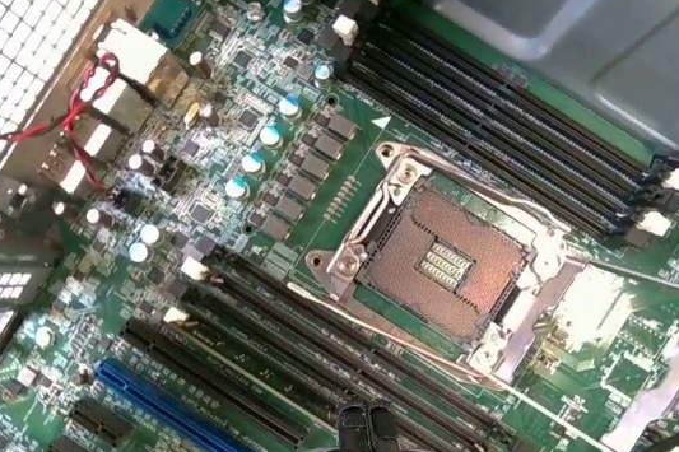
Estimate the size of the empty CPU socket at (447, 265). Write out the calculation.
Actual span ≈ 5.7 cm
Endpoints: (389, 230), (504, 300)
Span in the image = √((504 − 389)² + (300 − 230)²) = 135 px
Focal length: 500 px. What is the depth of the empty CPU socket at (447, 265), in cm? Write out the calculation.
Depth = focal length × actual span / span in the image = 500 × 5.7 / 135 = 21.1 cm
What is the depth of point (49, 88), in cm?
18.4
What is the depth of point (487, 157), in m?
0.211
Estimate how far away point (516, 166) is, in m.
0.214
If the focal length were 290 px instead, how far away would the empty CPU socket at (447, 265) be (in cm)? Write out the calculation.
Depth = focal length × actual span / span in the image = 290 × 5.7 / 135 = 12.2 cm
